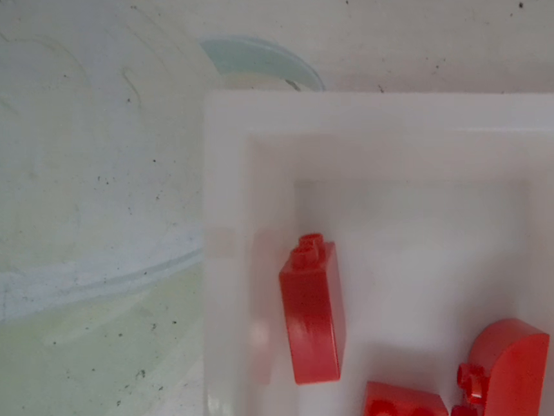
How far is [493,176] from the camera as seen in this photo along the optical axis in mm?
161

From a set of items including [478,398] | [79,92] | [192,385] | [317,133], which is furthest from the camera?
[79,92]

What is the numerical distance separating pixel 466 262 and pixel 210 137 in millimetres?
113

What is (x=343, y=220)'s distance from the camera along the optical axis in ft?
0.600

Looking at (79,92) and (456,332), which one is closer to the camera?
(456,332)

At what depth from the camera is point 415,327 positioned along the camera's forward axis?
171 millimetres

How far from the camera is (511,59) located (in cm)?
17.5

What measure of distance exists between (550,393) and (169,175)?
0.171 m

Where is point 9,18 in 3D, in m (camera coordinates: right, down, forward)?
(-0.106, -0.073, 0.221)

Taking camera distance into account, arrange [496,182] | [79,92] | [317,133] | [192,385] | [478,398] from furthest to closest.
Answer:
[79,92] → [192,385] → [496,182] → [478,398] → [317,133]

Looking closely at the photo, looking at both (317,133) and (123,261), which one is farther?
(123,261)

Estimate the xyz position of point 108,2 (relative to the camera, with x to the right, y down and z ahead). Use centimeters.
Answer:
(-6.6, -8.1, 21.3)

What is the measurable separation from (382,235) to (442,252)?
26 mm

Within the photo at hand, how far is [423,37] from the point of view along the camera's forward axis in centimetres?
18.4

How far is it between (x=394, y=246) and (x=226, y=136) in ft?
0.297

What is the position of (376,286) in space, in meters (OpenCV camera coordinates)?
(0.042, 0.031, 0.177)

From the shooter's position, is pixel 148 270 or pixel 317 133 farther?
pixel 148 270

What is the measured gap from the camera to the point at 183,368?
7.57 inches

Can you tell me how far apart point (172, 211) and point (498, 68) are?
0.496 feet

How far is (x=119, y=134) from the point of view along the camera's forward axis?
0.207 m

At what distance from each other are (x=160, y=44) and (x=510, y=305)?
181mm

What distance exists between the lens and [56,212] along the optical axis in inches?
8.23

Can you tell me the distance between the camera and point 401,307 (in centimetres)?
17.3
